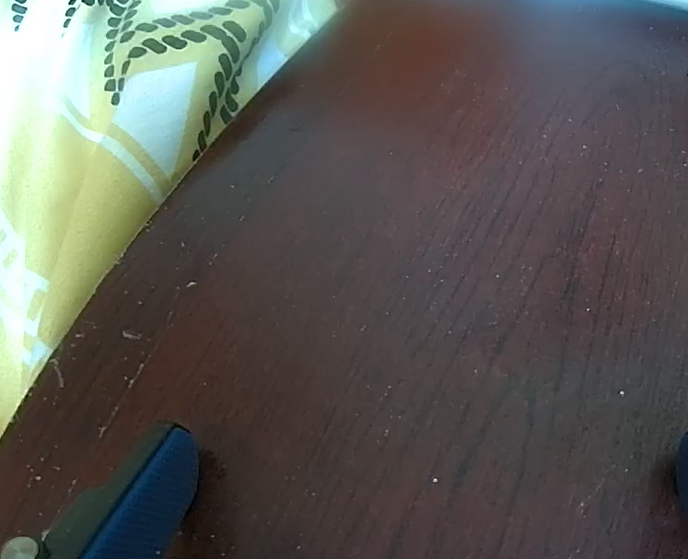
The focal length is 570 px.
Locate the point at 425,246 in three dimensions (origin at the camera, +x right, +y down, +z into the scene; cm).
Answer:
(2.3, -0.9, 15.8)

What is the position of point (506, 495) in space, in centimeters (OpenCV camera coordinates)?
(3.5, 4.8, 11.5)

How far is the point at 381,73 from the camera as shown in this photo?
0.208 meters

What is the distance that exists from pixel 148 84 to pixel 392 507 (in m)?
0.158

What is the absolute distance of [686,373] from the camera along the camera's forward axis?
123 mm

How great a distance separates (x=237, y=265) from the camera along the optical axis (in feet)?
0.535

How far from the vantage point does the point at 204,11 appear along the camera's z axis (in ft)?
0.674

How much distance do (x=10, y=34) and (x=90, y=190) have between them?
0.076m

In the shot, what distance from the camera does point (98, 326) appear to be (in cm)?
15.8

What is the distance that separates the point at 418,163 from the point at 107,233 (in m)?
0.104

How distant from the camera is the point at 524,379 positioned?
0.131 meters

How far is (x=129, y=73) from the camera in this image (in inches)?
7.28

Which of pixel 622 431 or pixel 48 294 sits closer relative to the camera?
pixel 622 431

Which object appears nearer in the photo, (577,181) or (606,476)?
(606,476)

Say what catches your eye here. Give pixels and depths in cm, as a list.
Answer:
- yellow patterned bedspread (4,125): 16.6 cm
- dark red table (436,245): 15.7 cm

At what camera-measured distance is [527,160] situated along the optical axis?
172 millimetres

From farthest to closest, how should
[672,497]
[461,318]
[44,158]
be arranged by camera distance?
[44,158] → [461,318] → [672,497]

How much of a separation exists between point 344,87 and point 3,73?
0.131m
